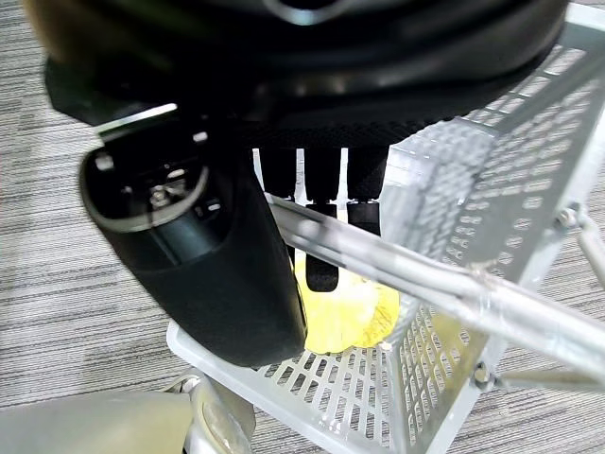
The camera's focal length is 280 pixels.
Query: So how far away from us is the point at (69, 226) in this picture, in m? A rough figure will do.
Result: The point at (69, 226) sits about 0.65 metres away.
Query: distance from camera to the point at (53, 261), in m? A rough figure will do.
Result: 0.62 metres.
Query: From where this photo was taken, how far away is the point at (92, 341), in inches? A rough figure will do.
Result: Estimated at 23 inches.
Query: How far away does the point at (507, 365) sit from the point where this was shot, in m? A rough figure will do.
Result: Roughly 0.58 metres.
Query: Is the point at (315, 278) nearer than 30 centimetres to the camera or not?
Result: Yep.
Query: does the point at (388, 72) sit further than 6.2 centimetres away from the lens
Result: Nope.
